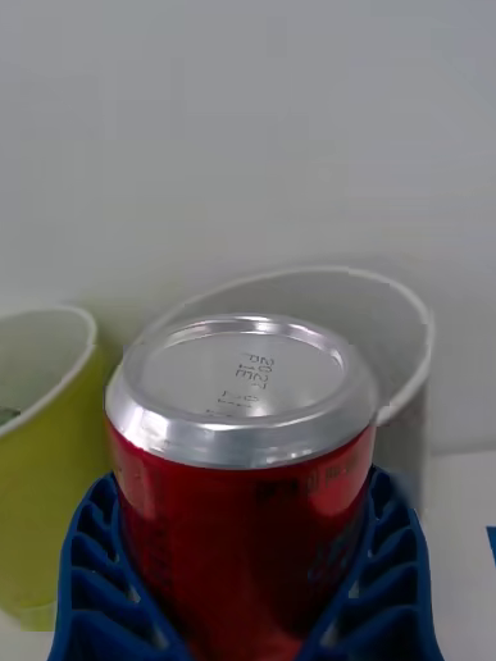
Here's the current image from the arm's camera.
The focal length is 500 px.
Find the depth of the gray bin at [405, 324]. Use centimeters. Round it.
about 37cm
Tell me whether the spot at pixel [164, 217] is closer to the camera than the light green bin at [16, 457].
no
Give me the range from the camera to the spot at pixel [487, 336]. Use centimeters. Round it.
about 43cm
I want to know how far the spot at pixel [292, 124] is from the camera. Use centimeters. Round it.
about 35cm
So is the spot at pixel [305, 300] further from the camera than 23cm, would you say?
yes
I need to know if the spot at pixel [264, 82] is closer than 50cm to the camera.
yes
